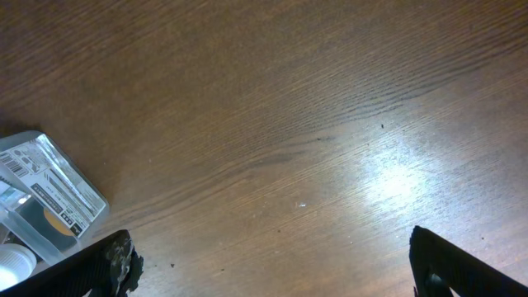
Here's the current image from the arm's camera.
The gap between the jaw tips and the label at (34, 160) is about two hundred thirty-nine millimetres.
